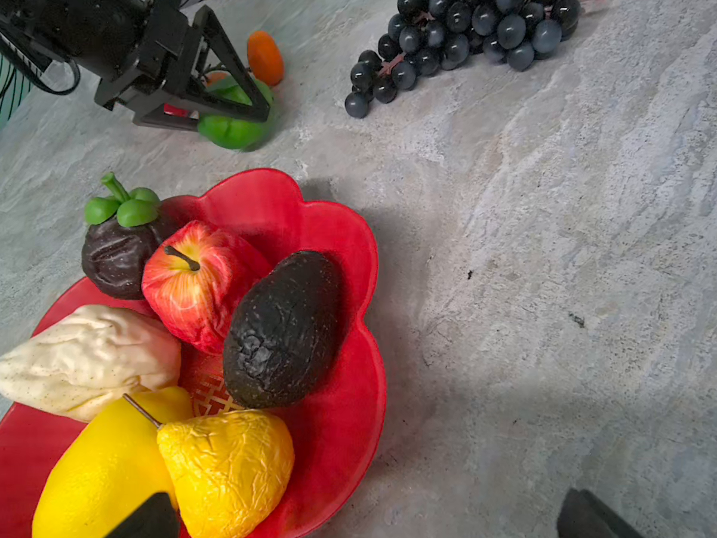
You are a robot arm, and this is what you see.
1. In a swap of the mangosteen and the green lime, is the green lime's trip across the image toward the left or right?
Left.
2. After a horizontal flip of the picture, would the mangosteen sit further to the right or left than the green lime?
Right.
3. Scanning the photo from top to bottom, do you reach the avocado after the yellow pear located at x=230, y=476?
No.
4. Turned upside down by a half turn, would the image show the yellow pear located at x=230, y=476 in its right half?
Yes.
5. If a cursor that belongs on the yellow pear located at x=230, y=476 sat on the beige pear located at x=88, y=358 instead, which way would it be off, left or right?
Left.
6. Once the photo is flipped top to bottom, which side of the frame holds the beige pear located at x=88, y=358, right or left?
Left.
